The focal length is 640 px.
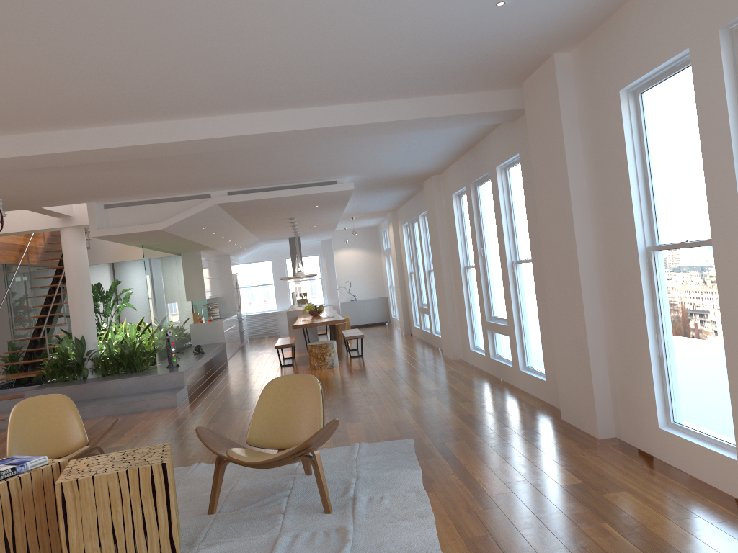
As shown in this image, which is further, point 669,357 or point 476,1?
point 669,357

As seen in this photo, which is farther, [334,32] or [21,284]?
[21,284]

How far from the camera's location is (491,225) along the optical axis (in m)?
7.33

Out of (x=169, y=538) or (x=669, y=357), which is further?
(x=669, y=357)

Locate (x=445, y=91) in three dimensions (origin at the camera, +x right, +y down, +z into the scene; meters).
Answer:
(0.63, -1.52, 5.26)

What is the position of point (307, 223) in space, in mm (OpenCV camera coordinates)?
(-1205, -1036, 12501)

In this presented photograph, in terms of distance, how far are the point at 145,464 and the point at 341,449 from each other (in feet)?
6.75

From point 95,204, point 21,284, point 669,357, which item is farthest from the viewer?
point 21,284

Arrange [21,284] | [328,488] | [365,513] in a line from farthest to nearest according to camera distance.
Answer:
[21,284] → [328,488] → [365,513]

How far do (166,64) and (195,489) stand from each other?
2872 millimetres

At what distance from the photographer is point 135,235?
8.48 m

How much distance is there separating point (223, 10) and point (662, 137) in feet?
8.50

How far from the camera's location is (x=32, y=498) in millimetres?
3455

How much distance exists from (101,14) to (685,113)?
3.12 m

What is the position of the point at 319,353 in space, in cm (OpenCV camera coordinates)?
(-77, 120, 994)

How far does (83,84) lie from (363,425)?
11.9 ft

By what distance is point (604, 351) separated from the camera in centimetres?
461

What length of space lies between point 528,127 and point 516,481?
2.84 metres

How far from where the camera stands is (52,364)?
9.10 metres

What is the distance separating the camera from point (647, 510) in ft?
10.8

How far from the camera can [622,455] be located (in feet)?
13.7

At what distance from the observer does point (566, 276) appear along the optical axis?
15.9 feet

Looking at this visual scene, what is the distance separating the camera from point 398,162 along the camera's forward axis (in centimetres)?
783
